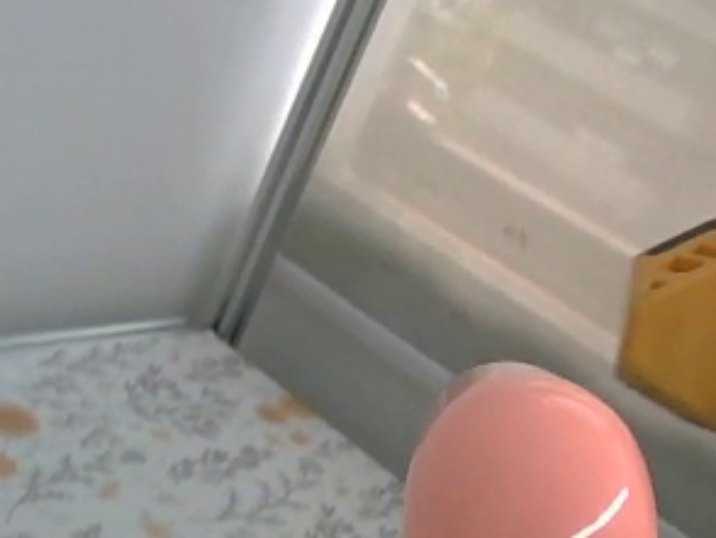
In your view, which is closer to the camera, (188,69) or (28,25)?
(28,25)

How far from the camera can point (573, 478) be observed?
0.072 meters

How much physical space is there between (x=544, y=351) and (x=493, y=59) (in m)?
0.275

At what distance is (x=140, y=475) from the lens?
704 millimetres

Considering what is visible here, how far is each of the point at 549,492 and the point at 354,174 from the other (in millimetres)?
918

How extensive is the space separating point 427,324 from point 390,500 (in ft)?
0.681

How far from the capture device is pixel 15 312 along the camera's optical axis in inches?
33.49

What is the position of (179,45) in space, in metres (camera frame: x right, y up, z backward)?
(-0.142, 0.182, -0.821)

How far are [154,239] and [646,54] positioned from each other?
475 millimetres

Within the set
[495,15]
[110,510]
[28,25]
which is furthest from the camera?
[495,15]

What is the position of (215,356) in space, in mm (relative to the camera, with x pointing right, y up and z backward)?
(-128, -82, -914)

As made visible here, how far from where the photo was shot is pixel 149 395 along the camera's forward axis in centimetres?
80.5

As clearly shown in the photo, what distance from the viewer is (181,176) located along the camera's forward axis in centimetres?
90.7

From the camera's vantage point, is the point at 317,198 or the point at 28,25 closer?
the point at 28,25

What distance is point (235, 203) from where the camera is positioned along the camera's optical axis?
978 millimetres

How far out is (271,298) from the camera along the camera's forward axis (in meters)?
1.042

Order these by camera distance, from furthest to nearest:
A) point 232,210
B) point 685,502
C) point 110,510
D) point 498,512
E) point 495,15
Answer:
point 232,210 > point 495,15 > point 685,502 > point 110,510 > point 498,512

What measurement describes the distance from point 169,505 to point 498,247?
387 mm

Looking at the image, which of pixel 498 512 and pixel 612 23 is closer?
pixel 498 512

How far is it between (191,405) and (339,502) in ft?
0.494

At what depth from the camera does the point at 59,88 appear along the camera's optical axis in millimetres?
763

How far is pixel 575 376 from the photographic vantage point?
2.832 feet

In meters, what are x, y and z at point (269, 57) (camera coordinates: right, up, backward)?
(-0.077, 0.192, -0.903)
